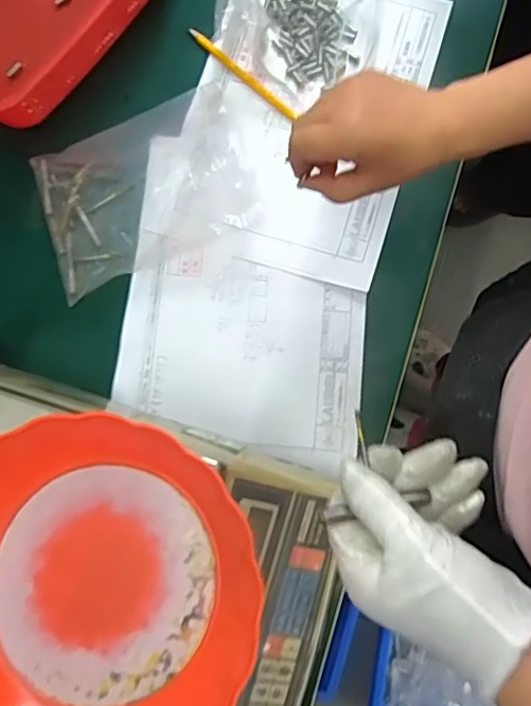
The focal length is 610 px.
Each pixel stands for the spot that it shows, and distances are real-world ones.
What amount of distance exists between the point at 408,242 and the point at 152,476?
0.934ft

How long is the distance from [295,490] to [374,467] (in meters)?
0.153

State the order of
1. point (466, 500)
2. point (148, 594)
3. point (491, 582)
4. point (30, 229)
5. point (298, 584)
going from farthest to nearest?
point (30, 229) → point (298, 584) → point (148, 594) → point (466, 500) → point (491, 582)

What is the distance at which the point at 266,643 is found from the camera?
18.08 inches

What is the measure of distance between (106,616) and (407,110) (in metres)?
0.372

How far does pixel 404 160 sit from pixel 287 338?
0.665 feet

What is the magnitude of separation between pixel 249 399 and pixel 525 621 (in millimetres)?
308

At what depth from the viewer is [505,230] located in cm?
116.7

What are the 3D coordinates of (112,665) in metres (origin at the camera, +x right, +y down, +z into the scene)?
(-0.094, 0.194, 0.413)

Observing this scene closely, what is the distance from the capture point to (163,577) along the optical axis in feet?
1.354

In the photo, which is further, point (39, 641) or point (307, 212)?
point (307, 212)

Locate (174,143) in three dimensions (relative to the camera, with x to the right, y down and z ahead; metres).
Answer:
(-0.083, -0.194, 0.545)

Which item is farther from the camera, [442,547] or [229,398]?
[229,398]

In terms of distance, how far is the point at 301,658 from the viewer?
476 mm

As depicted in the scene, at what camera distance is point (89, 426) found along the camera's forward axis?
38.5cm

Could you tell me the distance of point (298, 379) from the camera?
52.9cm

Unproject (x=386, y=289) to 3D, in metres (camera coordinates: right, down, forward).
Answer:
(0.107, -0.058, 0.524)

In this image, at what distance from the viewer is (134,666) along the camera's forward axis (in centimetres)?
41.1

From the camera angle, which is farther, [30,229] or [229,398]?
[30,229]

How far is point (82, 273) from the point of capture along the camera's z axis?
21.53 inches

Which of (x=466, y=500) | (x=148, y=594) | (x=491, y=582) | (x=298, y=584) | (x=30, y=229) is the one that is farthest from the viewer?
(x=30, y=229)

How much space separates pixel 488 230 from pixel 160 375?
34.44 inches

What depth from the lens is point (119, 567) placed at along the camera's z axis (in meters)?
0.414
